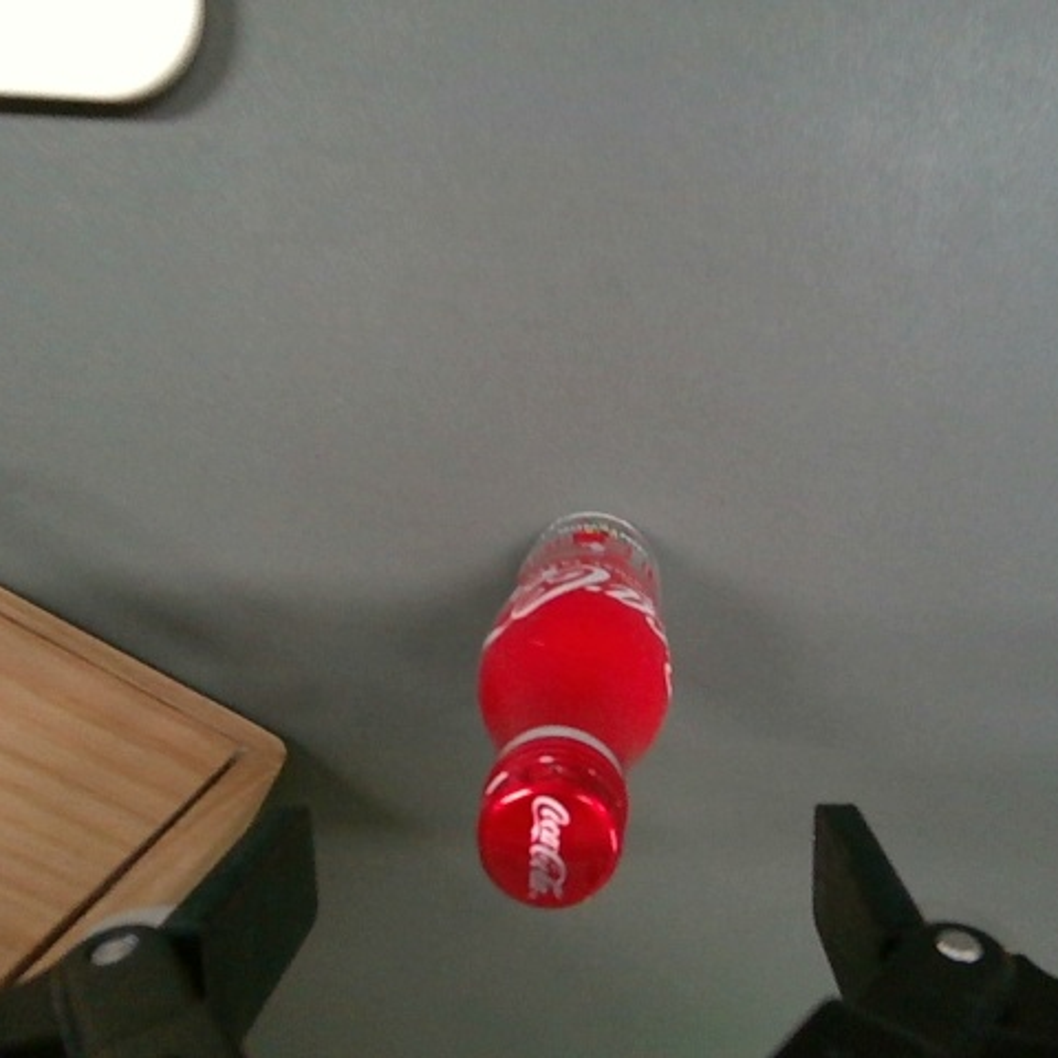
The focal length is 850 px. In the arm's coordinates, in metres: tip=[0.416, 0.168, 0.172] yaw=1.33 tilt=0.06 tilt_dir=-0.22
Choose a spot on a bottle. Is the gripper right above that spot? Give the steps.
Bottle: pixel (576, 660)
Going straight down, the gripper lands at: (554, 821)
Gap right in the image ≈ 0.003 m
Gap up in the image ≈ 0.013 m
Image right, in the arm's axes = (cos(yaw), sin(yaw)) = (cos(1.33), sin(1.33)) = (0.238, 0.971)
Image up, in the arm's axes = (-sin(yaw), cos(yaw)) = (-0.971, 0.238)
Move = gap right * image right + gap up * image up = 0.003 * (0.238, 0.971) + 0.013 * (-0.971, 0.238) = (-0.012, 0.006) m
Goal = tip + move = (0.416, 0.168) + (-0.012, 0.006) = (0.404, 0.174) m
Length of the move = sqrt((-0.012)^2 + 0.006^2) = 0.013 m
Lined up (within 0.02 m)? 0.013 < 0.02, so yes
